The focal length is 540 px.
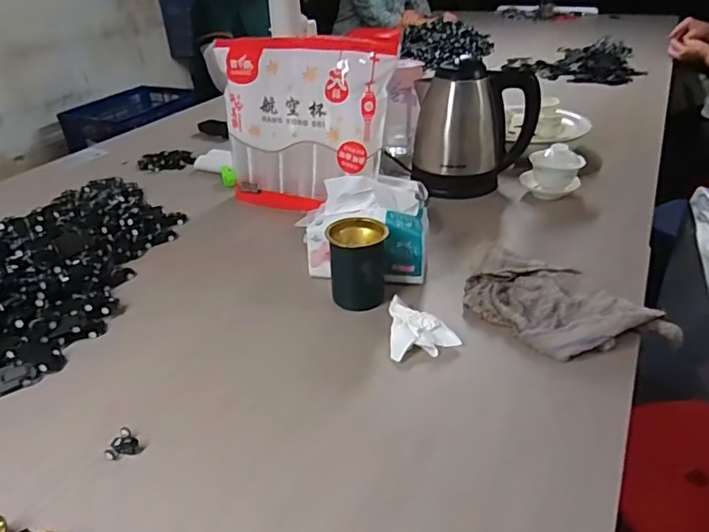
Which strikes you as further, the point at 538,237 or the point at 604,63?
the point at 604,63

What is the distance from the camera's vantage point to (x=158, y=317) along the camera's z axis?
696 mm

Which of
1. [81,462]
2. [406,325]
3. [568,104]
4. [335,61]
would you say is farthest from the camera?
[568,104]

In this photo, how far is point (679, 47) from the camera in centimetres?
182.7

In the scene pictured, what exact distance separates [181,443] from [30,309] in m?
0.29

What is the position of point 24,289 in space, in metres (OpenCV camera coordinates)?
(-0.416, 0.029, 0.658)

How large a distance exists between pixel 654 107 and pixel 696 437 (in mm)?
890

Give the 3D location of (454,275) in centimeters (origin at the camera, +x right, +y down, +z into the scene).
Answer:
(13.7, 1.4, 75.1)

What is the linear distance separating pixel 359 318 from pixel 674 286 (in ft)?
2.61

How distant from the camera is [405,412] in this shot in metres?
0.55

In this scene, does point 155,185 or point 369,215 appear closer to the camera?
point 369,215

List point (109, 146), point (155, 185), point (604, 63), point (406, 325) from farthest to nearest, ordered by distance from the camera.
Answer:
point (604, 63) > point (109, 146) > point (155, 185) > point (406, 325)

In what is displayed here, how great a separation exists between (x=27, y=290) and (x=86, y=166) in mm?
607

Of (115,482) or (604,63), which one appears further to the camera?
(604,63)

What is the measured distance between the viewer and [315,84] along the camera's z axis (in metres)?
0.84

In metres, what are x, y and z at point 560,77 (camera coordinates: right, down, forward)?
(0.624, -0.574, 1.691)

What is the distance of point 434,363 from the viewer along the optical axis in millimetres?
615

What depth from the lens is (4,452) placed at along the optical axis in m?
0.51

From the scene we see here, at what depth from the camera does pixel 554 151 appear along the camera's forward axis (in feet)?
3.11

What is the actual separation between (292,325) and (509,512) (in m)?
0.33

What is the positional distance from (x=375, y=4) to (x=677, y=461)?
238.5 cm

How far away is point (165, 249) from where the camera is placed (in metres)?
0.84

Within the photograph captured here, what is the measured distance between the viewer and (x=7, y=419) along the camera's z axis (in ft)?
1.80
